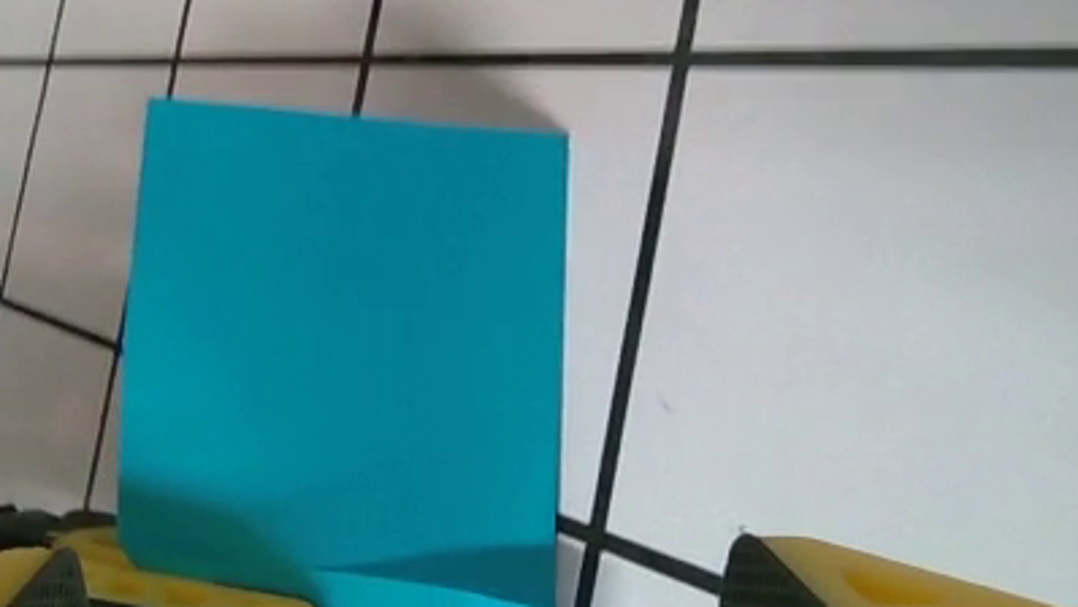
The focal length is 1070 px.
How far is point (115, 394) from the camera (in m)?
0.362
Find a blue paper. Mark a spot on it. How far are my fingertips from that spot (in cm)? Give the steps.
Where the fingertips would meet: at (404, 598), depth ~ 9.3 cm
Blue paper: at (342, 353), depth ~ 23.1 cm
Forward = object depth - fingertip depth = 23.1 - 9.3 = 13.8 cm
Right of the fingertips ~ -1.0 cm
Down from the fingertips ~ -0.2 cm
Distance = sqrt(forward**2 + right**2 + down**2) = sqrt(13.8**2 + (-1.0)**2 + (-0.2)**2) = 13.8 cm
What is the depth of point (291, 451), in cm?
22.9
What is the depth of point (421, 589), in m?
0.224
